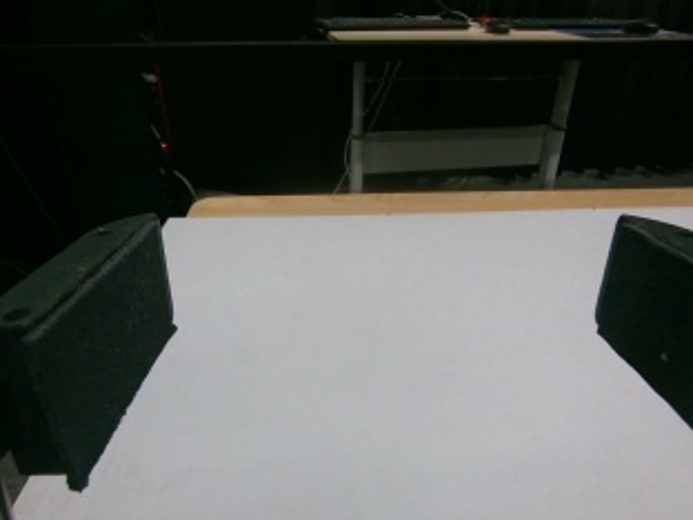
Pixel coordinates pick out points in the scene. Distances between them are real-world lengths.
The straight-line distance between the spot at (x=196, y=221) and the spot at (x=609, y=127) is 2.6m.
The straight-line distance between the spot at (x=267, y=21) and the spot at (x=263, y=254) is 1.6m.
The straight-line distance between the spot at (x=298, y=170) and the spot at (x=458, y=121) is 0.8m.
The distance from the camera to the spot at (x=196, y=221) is 0.5m.
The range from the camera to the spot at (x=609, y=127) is 2.5m.
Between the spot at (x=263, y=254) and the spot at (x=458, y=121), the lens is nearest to the spot at (x=263, y=254).
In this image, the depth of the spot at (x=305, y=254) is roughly 0.4m.
